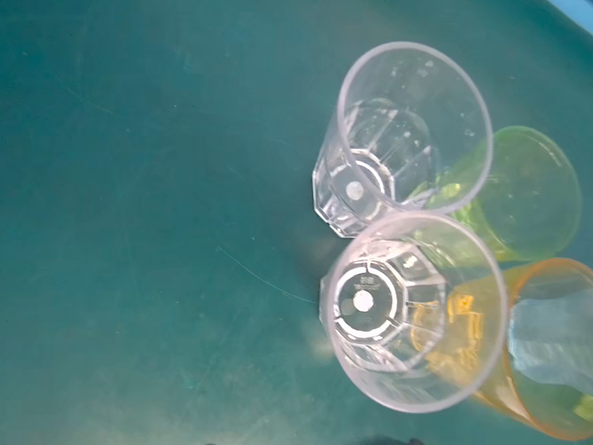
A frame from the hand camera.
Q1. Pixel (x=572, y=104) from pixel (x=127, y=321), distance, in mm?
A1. roughly 415 mm

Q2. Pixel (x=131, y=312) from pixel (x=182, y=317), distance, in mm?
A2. roughly 30 mm

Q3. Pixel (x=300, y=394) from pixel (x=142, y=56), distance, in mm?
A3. roughly 238 mm

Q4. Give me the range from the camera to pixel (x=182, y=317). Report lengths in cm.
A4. roughly 20.2 cm

